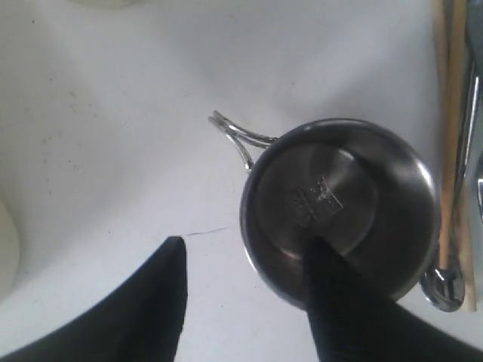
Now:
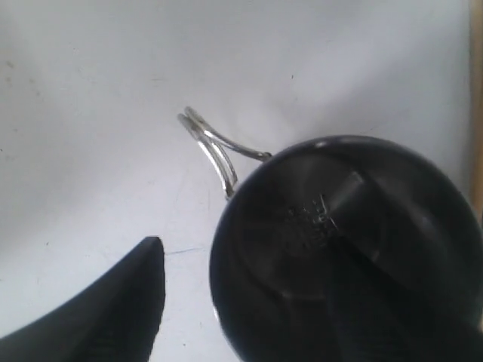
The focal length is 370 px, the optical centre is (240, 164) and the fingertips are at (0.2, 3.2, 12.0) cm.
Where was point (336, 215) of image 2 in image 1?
[337, 191]
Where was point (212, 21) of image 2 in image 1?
[228, 42]
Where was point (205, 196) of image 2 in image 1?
[230, 185]
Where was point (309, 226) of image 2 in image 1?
[316, 202]
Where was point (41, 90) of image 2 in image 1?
[97, 112]
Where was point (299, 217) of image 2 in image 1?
[307, 196]
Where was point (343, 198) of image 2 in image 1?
[340, 177]
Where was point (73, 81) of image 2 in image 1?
[122, 101]
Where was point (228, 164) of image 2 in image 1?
[247, 151]
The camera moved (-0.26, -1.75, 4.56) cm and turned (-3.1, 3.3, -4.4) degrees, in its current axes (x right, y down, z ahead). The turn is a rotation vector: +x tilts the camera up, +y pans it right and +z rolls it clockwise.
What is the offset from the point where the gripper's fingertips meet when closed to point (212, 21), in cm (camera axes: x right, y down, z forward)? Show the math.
Match in image 1: (228, 42)
Lens distortion: small
With the camera's turn undone = (228, 42) rotated by (3.1, -3.3, 4.4) degrees = (217, 18)
Disparity in x = 217 - 212 = 5 px, too small to triangulate
Estimated depth ≈ 19.4 cm
Right of the camera = (x - centre x) * depth / focal length = (212 - 240) * 19.4 / 370 = -1.5 cm
Down from the camera = (y - centre y) * depth / focal length = (21 - 164) * 19.4 / 370 = -7.5 cm
From the fingertips = (right, down, depth) - fingertips = (-1.5, -7.5, 19.4) - (0.2, 3.2, 12.0) = (-1.7, -10.7, 7.4) cm
Between the fingers? no
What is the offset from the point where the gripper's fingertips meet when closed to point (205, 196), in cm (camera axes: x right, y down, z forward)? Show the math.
Match in image 1: (230, 185)
Lens distortion: small
With the camera's turn undone = (230, 185) rotated by (3.1, -3.3, 4.4) degrees = (208, 163)
Disparity in y = 163 - 196 = -33 px
Pixels from centre = 163 - 164 = -1 px
Depth = (focal length * move down - pixels from centre * move ahead) / disparity = (370 * (-1.75) - (-1) * 4.56) / (-33) = (-647.5 - (-4.56)) / (-33) = -642.94 / (-33) = 19.5 cm
Right of the camera = (x - centre x) * depth / focal length = (205 - 240) * 19.5 / 370 = -1.8 cm
Down from the camera = (y - centre y) * depth / focal length = (196 - 164) * 19.5 / 370 = 1.7 cm
From the fingertips = (right, down, depth) - fingertips = (-1.8, 1.7, 19.5) - (0.2, 3.2, 12.0) = (-2.0, -1.5, 7.5) cm
Between the fingers? no
